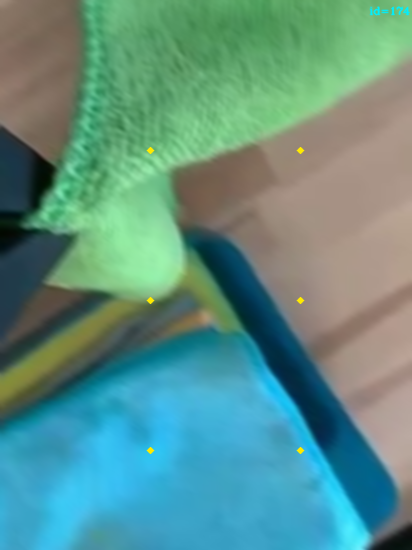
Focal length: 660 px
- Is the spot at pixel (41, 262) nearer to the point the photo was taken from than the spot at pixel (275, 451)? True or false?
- True.
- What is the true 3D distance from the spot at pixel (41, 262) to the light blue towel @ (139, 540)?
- 29.6 cm.
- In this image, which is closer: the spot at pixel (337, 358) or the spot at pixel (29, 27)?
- The spot at pixel (29, 27).
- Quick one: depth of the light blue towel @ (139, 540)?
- 35.5 cm.
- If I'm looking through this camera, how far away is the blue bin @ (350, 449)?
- 37.0 cm.
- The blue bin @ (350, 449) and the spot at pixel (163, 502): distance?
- 10.0 cm.
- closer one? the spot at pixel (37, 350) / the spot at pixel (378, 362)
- The spot at pixel (37, 350).
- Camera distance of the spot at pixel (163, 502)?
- 35.1 cm.
